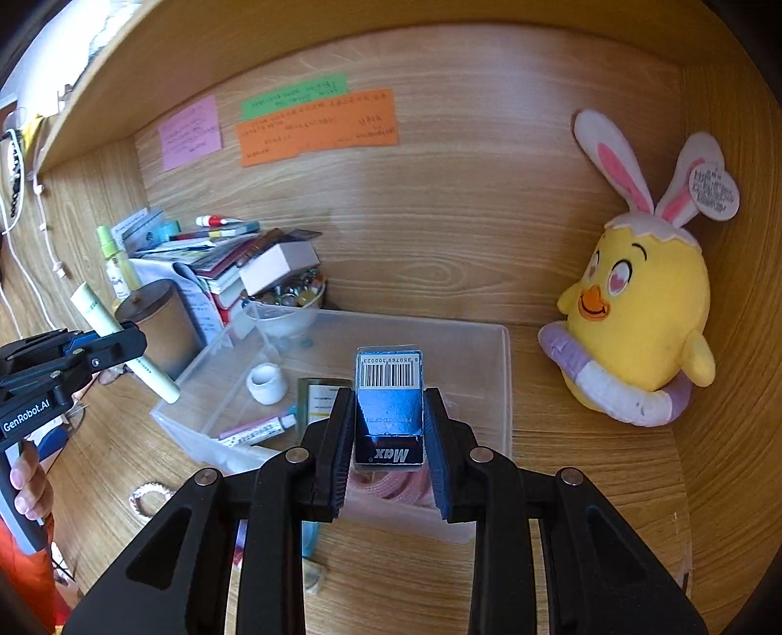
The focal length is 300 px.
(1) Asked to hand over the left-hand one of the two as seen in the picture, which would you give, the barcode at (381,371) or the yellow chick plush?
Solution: The barcode.
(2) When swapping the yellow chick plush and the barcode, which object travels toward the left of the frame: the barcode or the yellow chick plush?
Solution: The yellow chick plush.
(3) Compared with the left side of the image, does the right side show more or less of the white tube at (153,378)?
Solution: Less.
